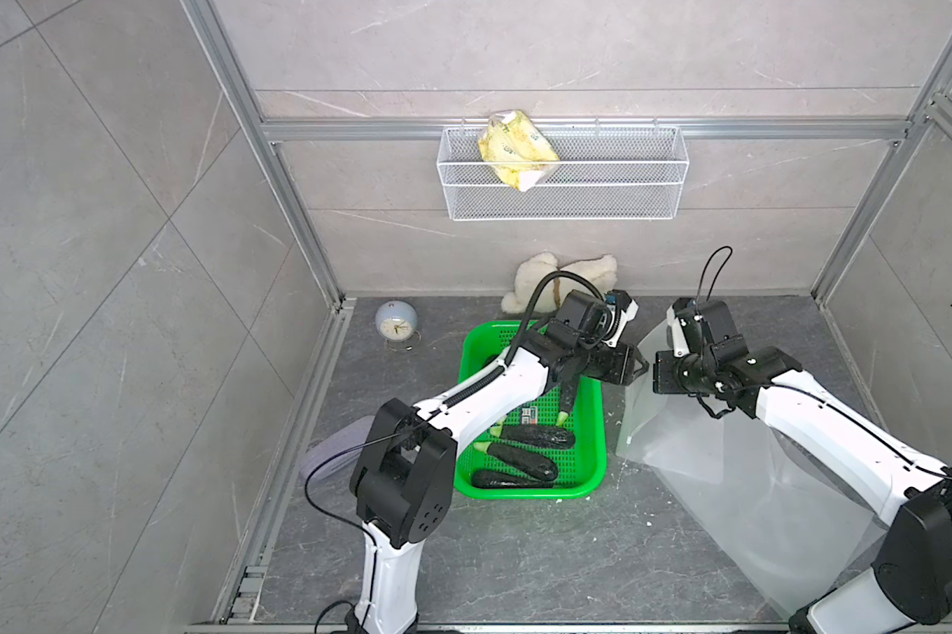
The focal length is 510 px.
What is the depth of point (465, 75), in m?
0.878
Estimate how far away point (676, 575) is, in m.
0.831
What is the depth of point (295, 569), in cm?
83.9
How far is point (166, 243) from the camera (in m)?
0.736
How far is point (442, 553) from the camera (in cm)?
85.1
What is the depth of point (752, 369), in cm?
60.1
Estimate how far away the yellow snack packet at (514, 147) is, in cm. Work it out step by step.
Real size ≈ 12.4 cm
Opposite edges: (489, 122), (539, 172)
Apparent size = sqrt((539 - 489)^2 + (172 - 122)^2) = 71 px
Depth = focal length * real size / apparent size = 510 * 12.4 / 71 = 89.1 cm
